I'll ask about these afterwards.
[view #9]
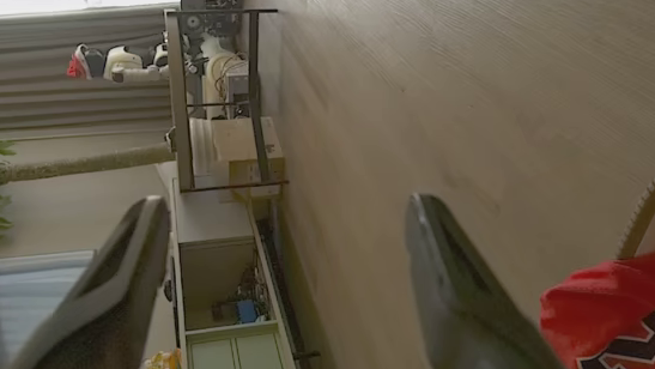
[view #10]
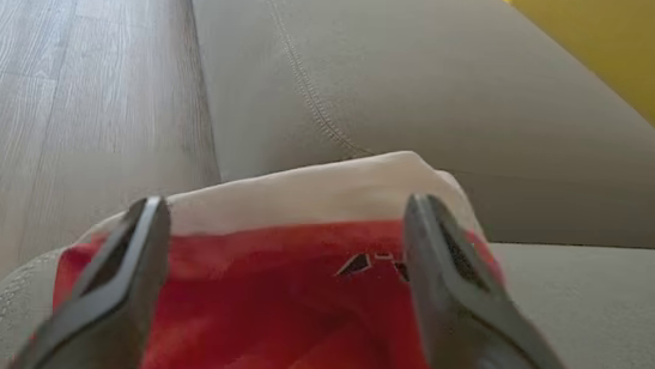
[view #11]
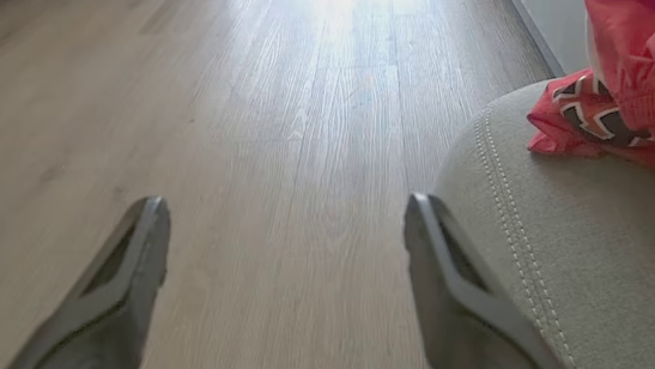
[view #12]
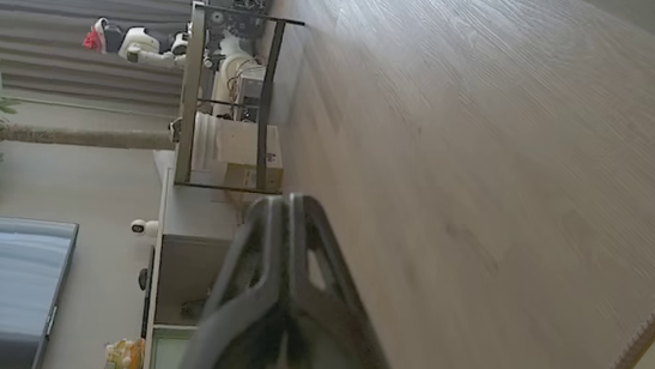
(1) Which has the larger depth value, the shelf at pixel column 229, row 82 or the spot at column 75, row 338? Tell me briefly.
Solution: I think the shelf at pixel column 229, row 82.
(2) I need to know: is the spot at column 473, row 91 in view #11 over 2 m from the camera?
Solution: no
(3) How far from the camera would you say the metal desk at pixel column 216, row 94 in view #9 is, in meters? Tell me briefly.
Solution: Roughly 3.16 m.
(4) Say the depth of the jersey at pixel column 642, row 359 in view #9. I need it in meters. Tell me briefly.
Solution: 0.47 m.
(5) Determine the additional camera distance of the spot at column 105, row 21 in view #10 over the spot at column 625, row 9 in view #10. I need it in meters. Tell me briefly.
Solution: Approximately 0.40 m.
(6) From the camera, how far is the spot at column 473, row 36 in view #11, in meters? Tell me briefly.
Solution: The depth is 1.40 m.
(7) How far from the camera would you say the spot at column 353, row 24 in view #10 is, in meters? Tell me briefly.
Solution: The depth is 0.77 m.
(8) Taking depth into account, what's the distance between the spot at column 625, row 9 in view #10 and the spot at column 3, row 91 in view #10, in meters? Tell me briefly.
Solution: It comes to 1.07 m.
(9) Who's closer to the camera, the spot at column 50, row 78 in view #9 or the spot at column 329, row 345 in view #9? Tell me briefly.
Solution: The spot at column 329, row 345 in view #9 is closer.
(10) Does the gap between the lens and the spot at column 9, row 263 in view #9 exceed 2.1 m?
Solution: yes
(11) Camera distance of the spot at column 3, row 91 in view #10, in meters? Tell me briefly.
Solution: Looks like 1.03 m.
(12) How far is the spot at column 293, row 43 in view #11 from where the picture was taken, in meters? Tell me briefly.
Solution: That's 1.49 m.
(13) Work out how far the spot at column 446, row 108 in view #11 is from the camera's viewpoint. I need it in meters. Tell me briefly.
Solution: It's about 1.14 m away.
